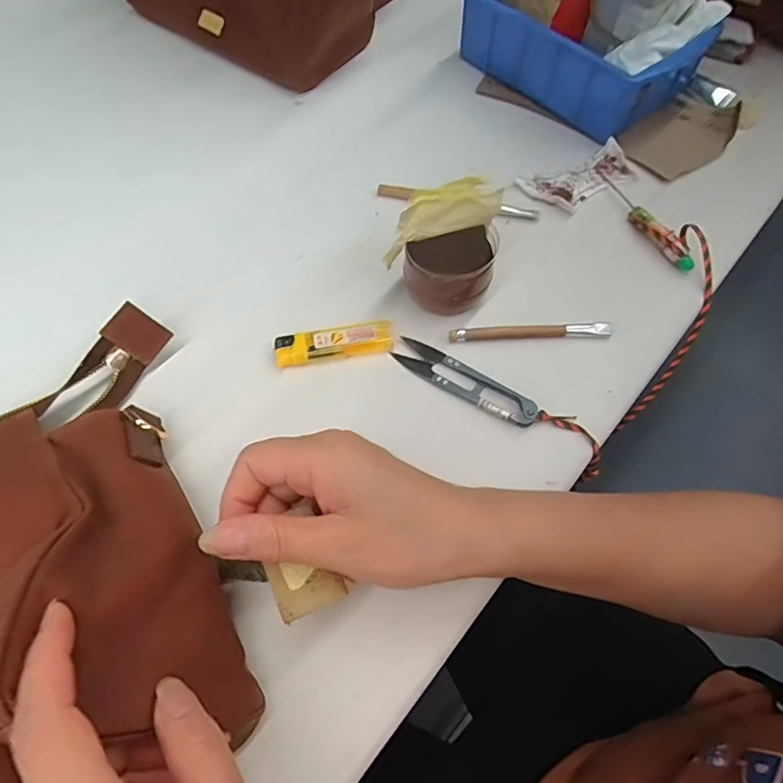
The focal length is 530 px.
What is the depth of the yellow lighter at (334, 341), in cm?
35.7
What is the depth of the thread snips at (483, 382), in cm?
34.6
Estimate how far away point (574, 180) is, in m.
0.432
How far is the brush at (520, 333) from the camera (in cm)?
36.2
